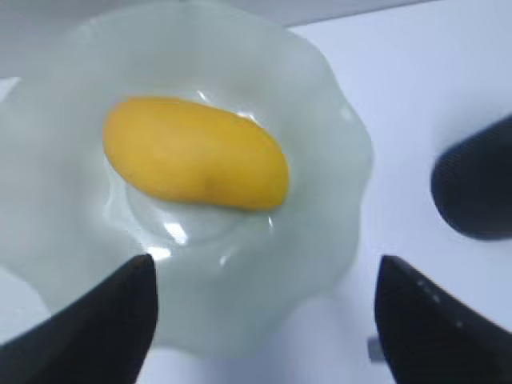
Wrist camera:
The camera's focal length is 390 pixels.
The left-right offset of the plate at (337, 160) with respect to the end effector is 0.046 m right.
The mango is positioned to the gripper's left.
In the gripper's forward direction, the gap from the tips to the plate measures 0.128 m.
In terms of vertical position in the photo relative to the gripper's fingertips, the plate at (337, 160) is further up.
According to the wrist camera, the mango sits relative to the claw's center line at 0.006 m up.
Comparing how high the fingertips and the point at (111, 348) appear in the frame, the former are higher.
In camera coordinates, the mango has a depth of 0.215 m.
